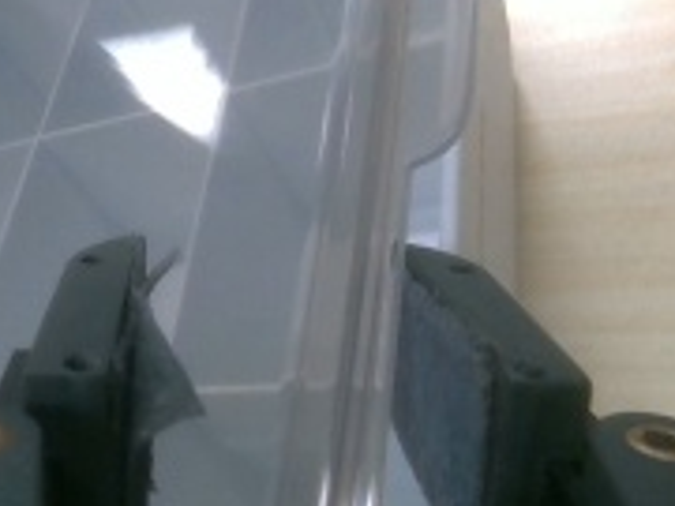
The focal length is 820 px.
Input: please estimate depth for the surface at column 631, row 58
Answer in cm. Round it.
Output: About 25 cm.
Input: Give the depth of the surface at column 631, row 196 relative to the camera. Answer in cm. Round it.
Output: About 22 cm.
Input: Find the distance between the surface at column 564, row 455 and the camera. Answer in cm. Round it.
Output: About 8 cm.
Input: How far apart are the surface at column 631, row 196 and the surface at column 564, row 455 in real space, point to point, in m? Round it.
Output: About 0.15 m.
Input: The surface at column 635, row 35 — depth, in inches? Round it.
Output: About 10 in.
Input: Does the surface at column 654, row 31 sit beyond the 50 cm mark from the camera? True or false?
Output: False.
